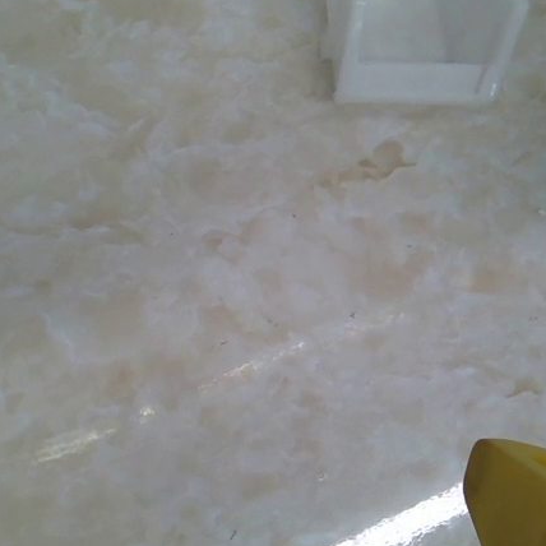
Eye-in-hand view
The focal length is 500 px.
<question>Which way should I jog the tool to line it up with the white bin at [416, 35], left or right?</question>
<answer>Right</answer>
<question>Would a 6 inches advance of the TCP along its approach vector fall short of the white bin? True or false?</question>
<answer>True</answer>
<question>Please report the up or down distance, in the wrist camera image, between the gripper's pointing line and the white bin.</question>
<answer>2.8 inches up</answer>
